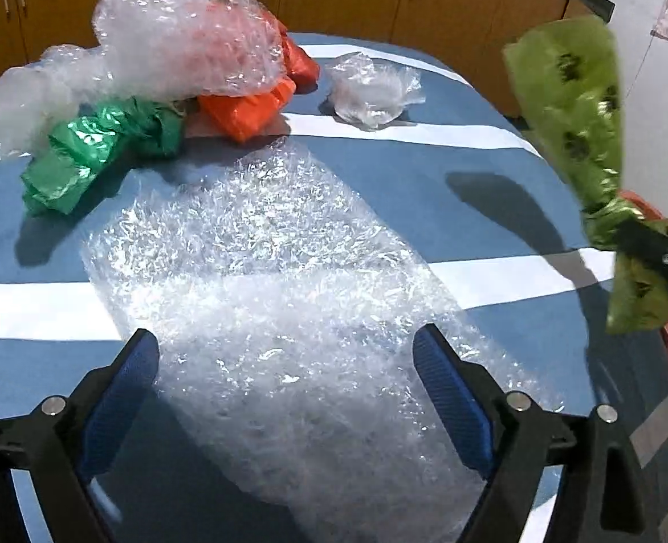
depth reading for the point at (447,154): 23 cm
distance from camera to the point at (129,305): 12 cm
the point at (60,404) to the point at (313,481) straight line: 8 cm
depth at the point at (51,405): 6 cm
the point at (475,344) range from camera: 15 cm
depth of the point at (159,6): 9 cm
